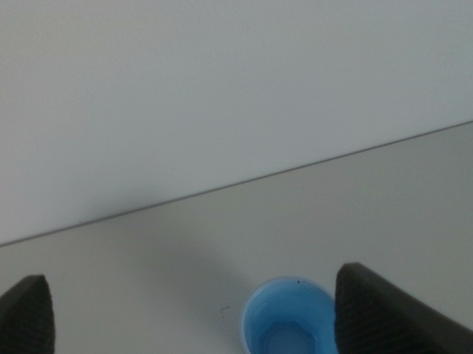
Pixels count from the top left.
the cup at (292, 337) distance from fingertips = 257mm
